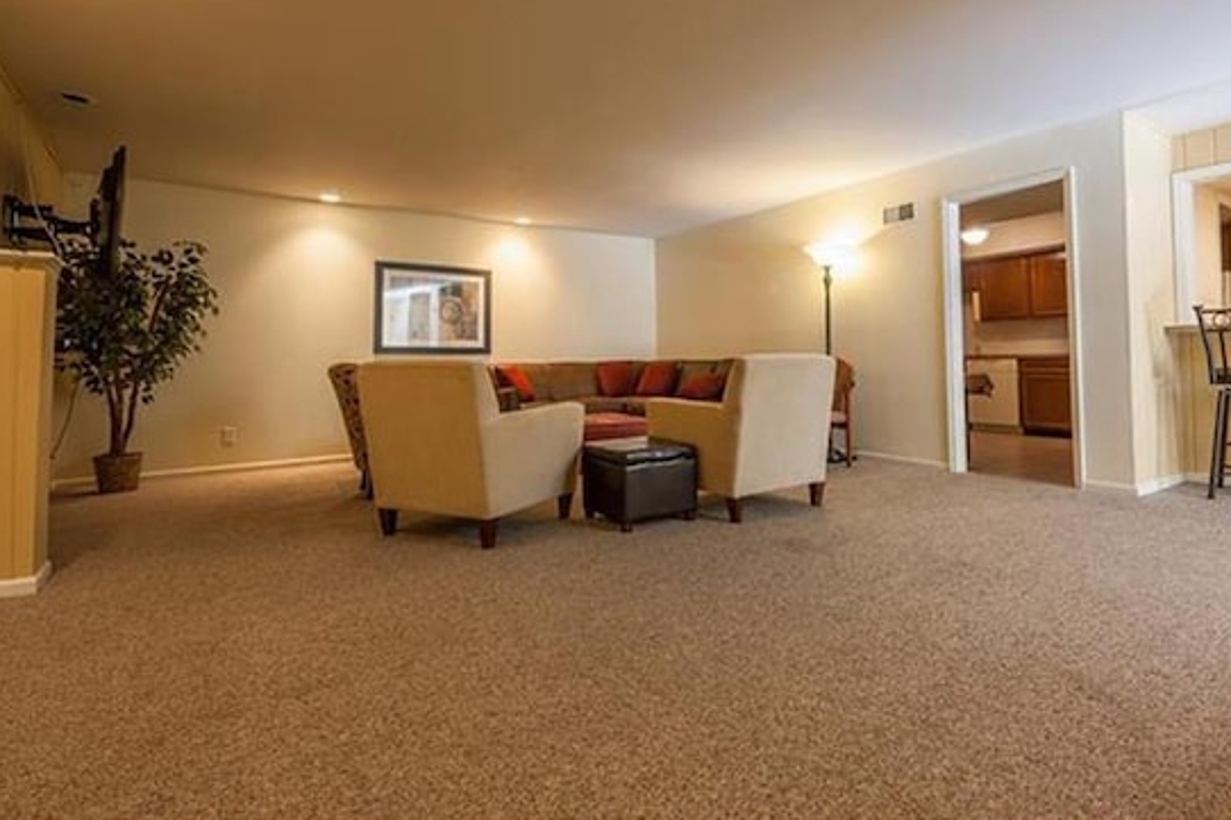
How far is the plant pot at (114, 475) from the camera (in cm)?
452.0
